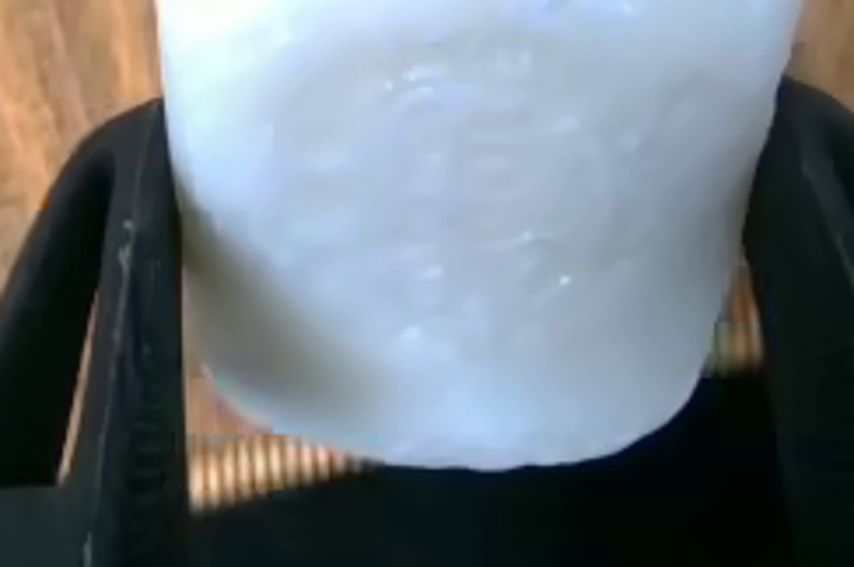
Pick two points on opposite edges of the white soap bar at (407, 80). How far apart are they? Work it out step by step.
Physical size ≈ 5.8 cm
Edge pixels: (164, 67), (773, 101)
Apparent size = √((773 - 164)² + (101 - 67)²) = 610 px
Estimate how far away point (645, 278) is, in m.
0.114
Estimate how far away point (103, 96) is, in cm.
24.6
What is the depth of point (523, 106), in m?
0.102
